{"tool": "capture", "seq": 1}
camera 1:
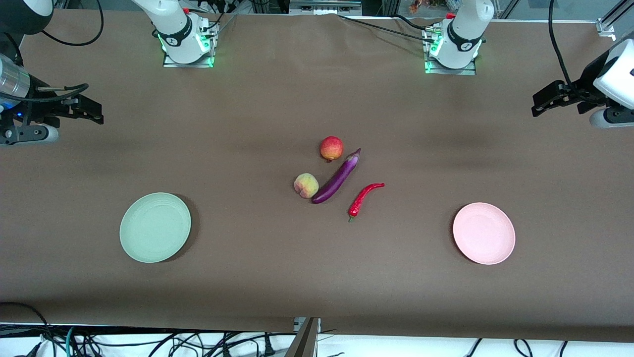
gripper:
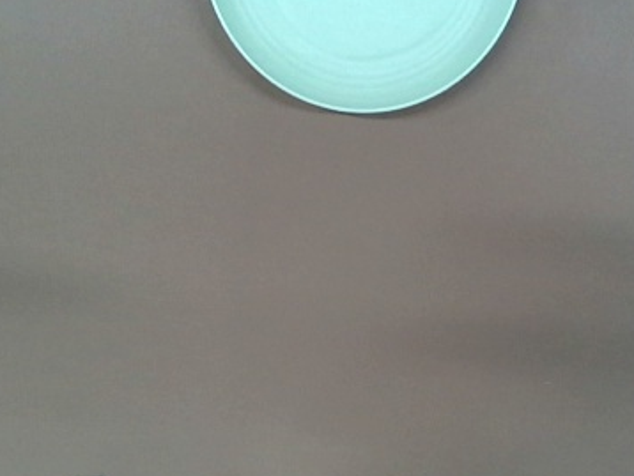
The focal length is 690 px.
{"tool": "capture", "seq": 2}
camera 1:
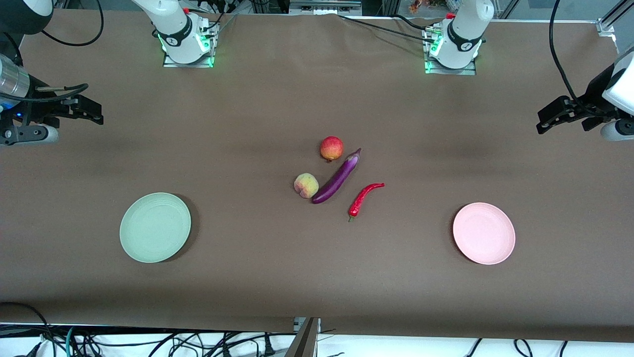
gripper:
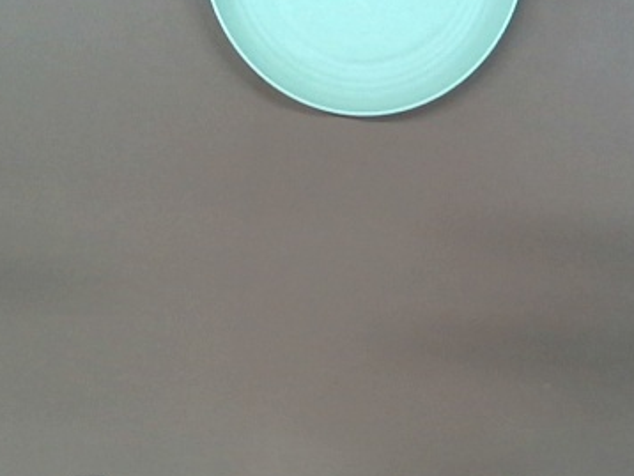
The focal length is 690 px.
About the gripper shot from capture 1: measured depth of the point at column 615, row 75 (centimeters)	50.8
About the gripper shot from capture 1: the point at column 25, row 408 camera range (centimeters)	61.2
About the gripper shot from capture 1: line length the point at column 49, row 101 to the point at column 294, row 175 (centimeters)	19.6
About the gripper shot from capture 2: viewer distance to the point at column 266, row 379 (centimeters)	59.4
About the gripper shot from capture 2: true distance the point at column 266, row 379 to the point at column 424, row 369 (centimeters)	13.6
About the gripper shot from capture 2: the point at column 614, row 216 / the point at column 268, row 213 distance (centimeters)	27.8
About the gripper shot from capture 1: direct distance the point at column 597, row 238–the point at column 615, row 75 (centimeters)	12.9
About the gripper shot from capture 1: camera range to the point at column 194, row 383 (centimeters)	59.7
